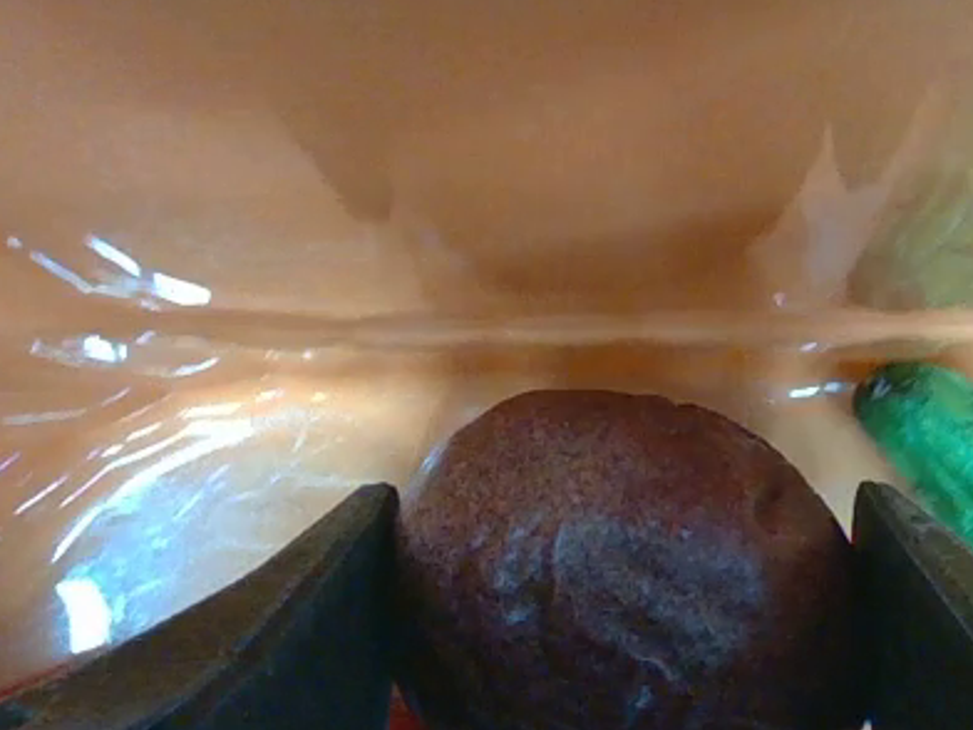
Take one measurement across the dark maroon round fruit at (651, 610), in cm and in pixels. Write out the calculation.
Real span ≈ 5.3 cm
Edge pixels: (400, 610), (857, 610)
Span in pixels = 857 - 400 = 457 px
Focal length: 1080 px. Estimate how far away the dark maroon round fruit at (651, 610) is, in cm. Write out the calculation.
Depth = focal length · real span / span in pixels = 1080 · 5.3 / 457 = 12.5 cm
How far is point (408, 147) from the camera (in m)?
0.171
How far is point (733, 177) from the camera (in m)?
0.172
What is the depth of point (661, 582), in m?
0.116
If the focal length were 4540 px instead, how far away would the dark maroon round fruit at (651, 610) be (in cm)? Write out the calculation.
Depth = focal length · real span / span in pixels = 4540 · 5.3 / 457 = 52.7 cm
